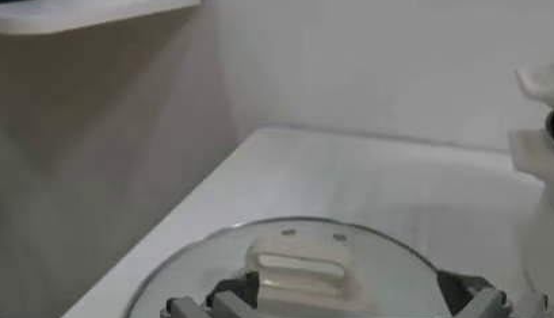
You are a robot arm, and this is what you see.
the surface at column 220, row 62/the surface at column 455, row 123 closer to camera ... the surface at column 455, row 123
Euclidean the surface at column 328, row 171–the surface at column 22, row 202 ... 32.7 inches
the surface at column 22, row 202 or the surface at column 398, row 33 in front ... the surface at column 398, row 33
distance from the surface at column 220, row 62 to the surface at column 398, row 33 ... 12.1 inches
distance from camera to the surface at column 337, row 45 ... 27.7 inches
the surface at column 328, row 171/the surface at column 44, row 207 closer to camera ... the surface at column 328, row 171
